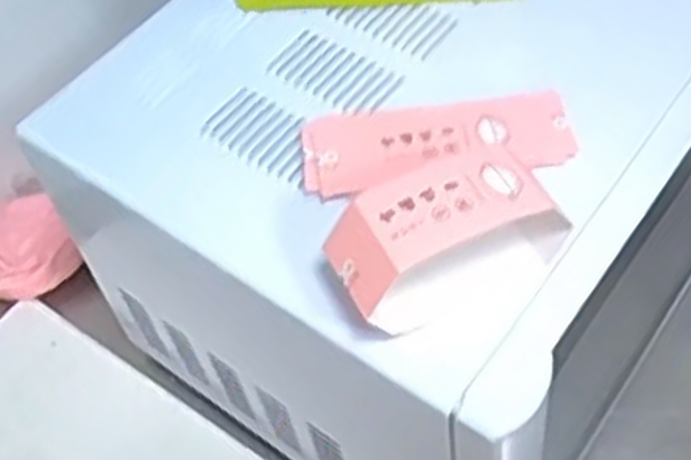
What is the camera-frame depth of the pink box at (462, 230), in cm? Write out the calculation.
Edge pixels: (342, 286), (539, 182)
True span parallel to the image plane ≈ 10.1 cm
Span in the image = √((539 − 342)² + (286 − 182)²) = 223 px
Focal length ≈ 990 px
Distance from the camera = focal length × true span / span in the image = 990 × 10.1 / 223 = 44.8 cm
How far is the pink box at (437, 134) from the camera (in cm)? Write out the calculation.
Edge pixels: (302, 162), (567, 122)
True span parallel to the image plane ≈ 14.1 cm
Span in the image = √((567 − 302)² + (162 − 122)²) = 268 px
Distance from the camera = focal length × true span / span in the image = 990 × 14.1 / 268 = 52.1 cm
